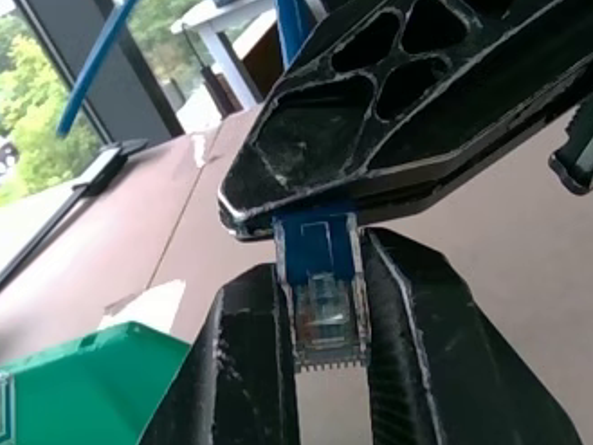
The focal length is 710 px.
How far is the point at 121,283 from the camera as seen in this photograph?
0.499m

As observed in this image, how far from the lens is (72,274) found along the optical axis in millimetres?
551

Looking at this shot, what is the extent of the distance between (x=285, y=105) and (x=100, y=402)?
0.714 ft

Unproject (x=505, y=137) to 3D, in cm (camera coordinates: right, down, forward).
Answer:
(3.0, -1.2, 10.4)

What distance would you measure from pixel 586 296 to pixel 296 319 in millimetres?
215

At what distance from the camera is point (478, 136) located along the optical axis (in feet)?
0.318

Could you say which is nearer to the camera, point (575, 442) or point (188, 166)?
point (575, 442)

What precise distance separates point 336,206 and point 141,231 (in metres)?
0.486

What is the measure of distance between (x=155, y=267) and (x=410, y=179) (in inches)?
16.38

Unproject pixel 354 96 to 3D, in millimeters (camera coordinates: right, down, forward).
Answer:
(8, -18, 101)

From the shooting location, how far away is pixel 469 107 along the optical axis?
0.097 metres

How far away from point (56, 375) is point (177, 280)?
0.603 ft

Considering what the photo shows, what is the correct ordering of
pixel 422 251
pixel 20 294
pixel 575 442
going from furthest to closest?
pixel 20 294, pixel 422 251, pixel 575 442

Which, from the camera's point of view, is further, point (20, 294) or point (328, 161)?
point (20, 294)

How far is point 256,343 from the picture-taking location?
0.074m

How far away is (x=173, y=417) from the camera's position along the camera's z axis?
2.68 inches

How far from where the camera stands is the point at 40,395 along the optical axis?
11.34 inches

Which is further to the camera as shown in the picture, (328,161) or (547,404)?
(328,161)

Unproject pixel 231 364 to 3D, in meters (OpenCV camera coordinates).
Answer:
(-0.007, 0.014, 0.071)

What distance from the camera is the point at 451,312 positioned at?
0.249 ft

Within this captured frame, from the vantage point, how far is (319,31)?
10.8 centimetres

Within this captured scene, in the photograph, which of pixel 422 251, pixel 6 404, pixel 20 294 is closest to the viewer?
pixel 422 251

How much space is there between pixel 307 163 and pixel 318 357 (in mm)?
27
